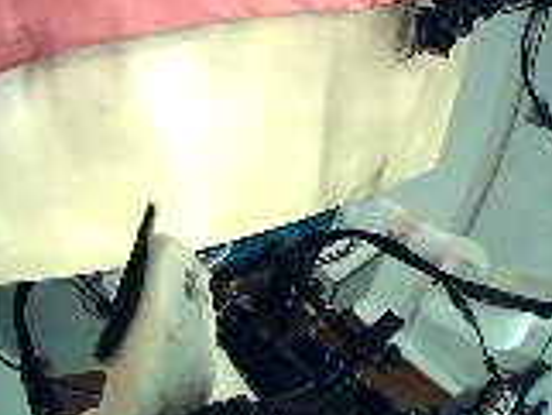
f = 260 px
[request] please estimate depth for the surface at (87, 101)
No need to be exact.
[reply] ~17 centimetres
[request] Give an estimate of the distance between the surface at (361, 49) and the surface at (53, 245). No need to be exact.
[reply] ~45 centimetres
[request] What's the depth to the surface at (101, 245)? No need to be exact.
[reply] ~25 centimetres
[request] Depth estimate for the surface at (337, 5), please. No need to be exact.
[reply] ~23 centimetres
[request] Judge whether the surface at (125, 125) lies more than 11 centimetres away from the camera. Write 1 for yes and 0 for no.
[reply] 1
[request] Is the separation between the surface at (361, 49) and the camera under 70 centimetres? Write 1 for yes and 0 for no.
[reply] 1
